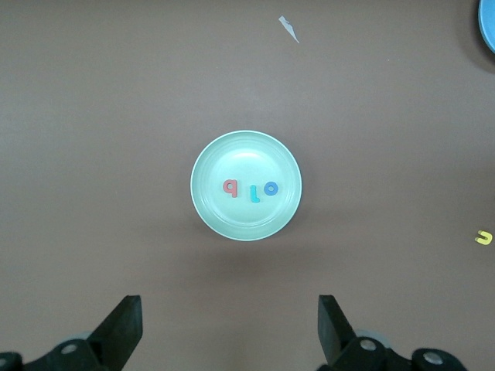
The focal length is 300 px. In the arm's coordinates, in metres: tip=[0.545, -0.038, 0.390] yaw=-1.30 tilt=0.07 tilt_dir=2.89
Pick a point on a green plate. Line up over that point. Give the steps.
Green plate: at (246, 185)
Going straight down, the gripper lands at: (252, 191)
Error right in the image ≈ -0.010 m
Error up in the image ≈ 0.011 m
Image right, in the arm's axes = (cos(yaw), sin(yaw)) = (cos(-1.30), sin(-1.30)) = (0.267, -0.964)
Image up, in the arm's axes = (-sin(yaw), cos(yaw)) = (0.964, 0.267)
Move = error right * image right + error up * image up = -0.010 * (0.267, -0.964) + 0.011 * (0.964, 0.267) = (0.008, 0.013) m
New position = tip + move = (0.545, -0.038) + (0.008, 0.013) = (0.553, -0.025) m
Length of the move = sqrt(0.008^2 + 0.013^2) = 0.015 m
Lined up already (within 0.02 m)? 0.015 < 0.02, so yes
